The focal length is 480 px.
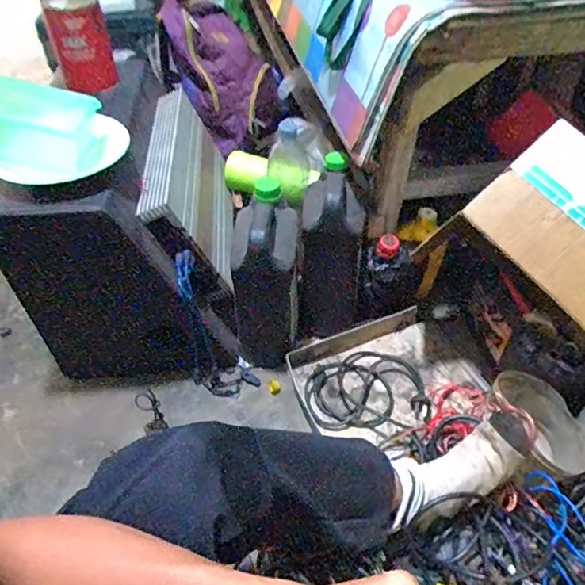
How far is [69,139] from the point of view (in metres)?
0.691

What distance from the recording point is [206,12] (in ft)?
3.713

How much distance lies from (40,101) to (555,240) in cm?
78.9

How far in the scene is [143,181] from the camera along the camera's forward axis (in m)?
0.746

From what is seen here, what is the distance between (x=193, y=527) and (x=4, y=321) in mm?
835

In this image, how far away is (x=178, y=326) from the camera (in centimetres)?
92.9

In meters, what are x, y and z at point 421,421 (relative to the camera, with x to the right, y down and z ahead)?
(0.232, 0.232, 0.858)

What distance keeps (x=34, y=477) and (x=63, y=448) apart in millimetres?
62

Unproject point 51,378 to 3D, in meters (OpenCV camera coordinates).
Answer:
(-0.482, 0.172, 0.951)

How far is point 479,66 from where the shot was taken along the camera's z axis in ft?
2.347

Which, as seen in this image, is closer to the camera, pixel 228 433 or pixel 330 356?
pixel 228 433

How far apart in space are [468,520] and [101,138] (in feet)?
2.626

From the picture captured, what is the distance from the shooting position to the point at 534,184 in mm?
676

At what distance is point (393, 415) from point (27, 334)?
79.6cm

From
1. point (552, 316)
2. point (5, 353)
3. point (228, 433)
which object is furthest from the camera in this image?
point (5, 353)

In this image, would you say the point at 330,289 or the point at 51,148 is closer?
the point at 51,148

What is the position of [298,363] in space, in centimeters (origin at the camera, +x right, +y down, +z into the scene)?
(1.2, 14.2, 95.5)

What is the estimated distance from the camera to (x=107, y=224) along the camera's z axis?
740mm

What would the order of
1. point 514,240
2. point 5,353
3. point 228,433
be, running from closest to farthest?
point 228,433
point 514,240
point 5,353

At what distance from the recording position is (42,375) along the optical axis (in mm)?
964

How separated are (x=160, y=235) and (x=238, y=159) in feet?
1.276

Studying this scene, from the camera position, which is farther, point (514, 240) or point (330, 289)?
point (330, 289)

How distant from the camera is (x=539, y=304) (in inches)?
31.96
